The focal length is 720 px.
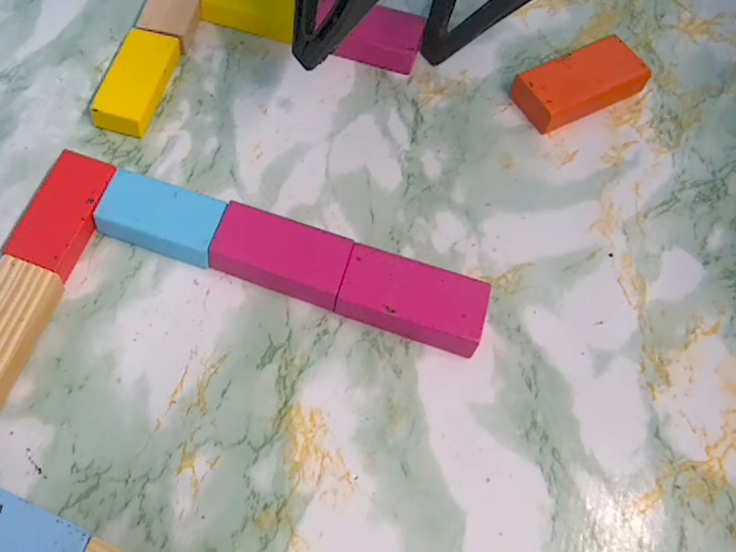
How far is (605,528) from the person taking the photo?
11.91 inches

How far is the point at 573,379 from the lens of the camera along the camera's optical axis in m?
0.331

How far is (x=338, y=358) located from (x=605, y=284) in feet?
0.407

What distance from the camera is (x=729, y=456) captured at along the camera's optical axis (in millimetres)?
326

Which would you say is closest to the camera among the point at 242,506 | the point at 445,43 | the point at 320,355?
the point at 242,506

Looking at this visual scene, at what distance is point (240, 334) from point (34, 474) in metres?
0.103

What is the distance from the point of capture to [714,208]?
38.6cm

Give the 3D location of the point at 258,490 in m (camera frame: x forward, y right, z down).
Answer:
(0.284, -0.044, 0.079)

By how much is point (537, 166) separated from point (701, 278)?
83 millimetres

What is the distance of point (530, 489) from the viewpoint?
0.305 metres

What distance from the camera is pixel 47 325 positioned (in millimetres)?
301

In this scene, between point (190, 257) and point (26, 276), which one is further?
point (190, 257)

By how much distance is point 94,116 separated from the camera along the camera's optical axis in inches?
13.71

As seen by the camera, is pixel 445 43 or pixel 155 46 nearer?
pixel 155 46

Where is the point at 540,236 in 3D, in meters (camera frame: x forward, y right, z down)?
(0.364, 0.074, -0.017)

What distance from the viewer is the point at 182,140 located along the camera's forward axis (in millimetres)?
361

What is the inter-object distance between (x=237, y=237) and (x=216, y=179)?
0.046 metres

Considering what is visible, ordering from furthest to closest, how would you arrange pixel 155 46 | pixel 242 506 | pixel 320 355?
pixel 155 46, pixel 320 355, pixel 242 506

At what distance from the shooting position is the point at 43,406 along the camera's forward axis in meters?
0.284

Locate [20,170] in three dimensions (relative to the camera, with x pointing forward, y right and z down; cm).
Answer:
(33.7, -17.5, -5.1)

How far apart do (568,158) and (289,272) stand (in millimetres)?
156

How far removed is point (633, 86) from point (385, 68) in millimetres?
121

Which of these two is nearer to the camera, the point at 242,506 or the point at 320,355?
the point at 242,506
